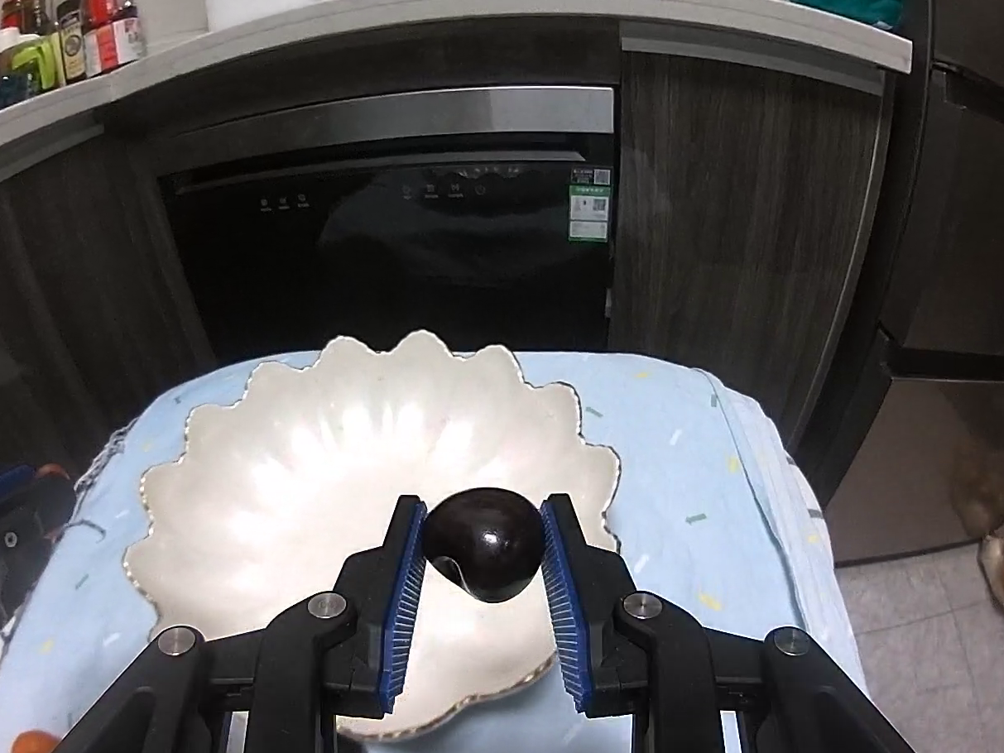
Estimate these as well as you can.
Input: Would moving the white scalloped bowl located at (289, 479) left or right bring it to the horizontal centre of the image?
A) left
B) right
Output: B)
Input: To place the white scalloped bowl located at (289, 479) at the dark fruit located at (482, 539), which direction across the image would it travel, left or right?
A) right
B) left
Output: A)
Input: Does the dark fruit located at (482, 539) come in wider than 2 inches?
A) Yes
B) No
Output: B)
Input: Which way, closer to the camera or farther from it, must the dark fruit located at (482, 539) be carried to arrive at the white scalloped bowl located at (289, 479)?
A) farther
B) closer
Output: A)
